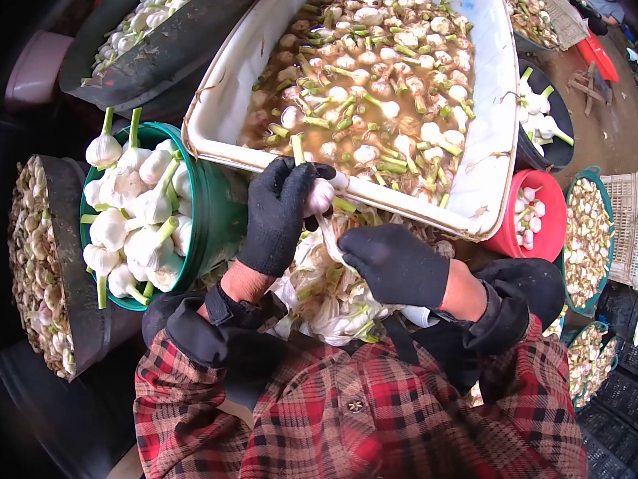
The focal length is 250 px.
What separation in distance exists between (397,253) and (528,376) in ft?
0.56

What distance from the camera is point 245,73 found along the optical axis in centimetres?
35.4

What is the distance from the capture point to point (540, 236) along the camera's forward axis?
1.613ft

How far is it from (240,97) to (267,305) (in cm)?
36.0

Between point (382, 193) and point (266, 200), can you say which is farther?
point (382, 193)

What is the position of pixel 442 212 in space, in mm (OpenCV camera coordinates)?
(167, -37, 303)

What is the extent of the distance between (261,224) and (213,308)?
0.09m

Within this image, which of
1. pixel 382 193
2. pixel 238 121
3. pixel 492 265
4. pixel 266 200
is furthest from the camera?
pixel 238 121

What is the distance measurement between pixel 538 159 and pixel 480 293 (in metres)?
0.42

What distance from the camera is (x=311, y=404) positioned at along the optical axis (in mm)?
218

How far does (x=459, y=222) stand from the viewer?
0.30 metres

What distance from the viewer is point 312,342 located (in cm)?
39.7

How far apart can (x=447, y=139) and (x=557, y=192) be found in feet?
1.25

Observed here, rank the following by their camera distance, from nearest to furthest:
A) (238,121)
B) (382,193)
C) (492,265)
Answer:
(382,193), (492,265), (238,121)

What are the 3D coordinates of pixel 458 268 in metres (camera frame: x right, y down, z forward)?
(0.139, 0.029, 0.216)

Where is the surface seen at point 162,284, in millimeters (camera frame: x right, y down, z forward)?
(-249, 69, 327)

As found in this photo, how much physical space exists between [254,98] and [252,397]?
1.758ft

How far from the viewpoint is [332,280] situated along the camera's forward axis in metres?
0.37

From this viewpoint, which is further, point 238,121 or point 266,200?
point 238,121

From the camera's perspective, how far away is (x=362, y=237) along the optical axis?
22.9 cm

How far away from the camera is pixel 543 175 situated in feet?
1.46

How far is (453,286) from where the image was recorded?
20.3 cm
